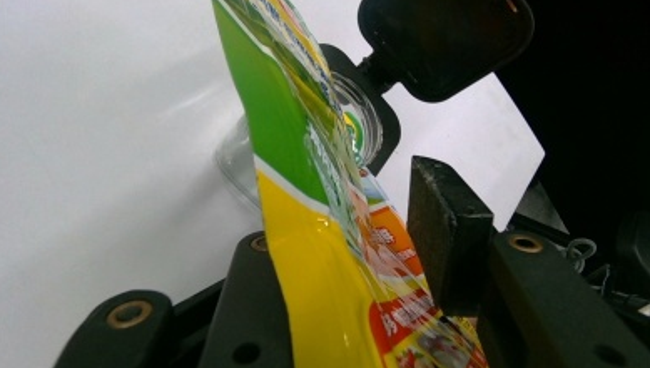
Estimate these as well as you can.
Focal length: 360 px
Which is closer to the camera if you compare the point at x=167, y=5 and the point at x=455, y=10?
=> point at x=455, y=10
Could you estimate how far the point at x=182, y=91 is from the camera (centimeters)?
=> 23.9
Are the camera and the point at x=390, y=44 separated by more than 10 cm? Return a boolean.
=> true
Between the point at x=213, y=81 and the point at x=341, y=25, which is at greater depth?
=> point at x=341, y=25
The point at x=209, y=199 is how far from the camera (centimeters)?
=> 23.2
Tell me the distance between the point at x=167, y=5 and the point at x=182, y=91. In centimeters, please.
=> 6.2
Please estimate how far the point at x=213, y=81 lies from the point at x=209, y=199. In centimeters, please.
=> 8.3
